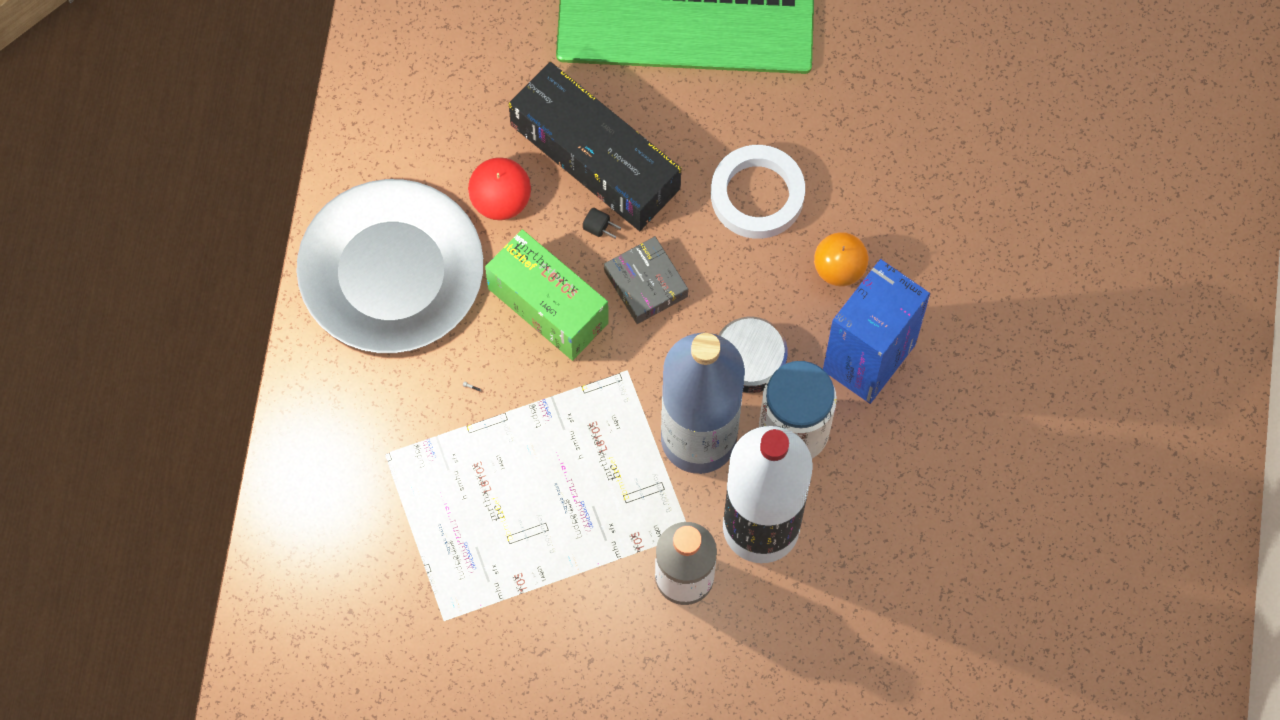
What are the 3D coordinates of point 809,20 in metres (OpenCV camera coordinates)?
(0.205, -0.412, 3.406)

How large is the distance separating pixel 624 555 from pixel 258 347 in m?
1.15

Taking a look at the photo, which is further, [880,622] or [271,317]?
[271,317]

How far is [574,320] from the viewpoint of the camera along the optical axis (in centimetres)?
320.8

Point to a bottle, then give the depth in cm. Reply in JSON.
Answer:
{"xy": [685, 563], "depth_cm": 305.9}

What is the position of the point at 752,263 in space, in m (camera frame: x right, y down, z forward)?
(0.133, -0.114, 3.313)

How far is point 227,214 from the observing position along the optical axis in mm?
4242

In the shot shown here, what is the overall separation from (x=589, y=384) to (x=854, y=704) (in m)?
0.48

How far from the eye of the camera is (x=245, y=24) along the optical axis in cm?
434.8

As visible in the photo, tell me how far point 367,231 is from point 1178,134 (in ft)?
3.20

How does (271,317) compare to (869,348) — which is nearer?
(869,348)

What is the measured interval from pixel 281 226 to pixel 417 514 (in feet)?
3.71

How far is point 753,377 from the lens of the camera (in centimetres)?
322.9

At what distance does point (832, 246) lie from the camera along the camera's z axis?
3260 millimetres

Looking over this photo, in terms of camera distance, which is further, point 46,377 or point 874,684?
point 46,377

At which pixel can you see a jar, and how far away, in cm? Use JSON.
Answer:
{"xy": [800, 403], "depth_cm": 311.1}

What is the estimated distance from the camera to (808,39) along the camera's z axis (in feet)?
11.15

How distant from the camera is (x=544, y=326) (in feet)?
10.64

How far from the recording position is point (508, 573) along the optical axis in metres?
3.19
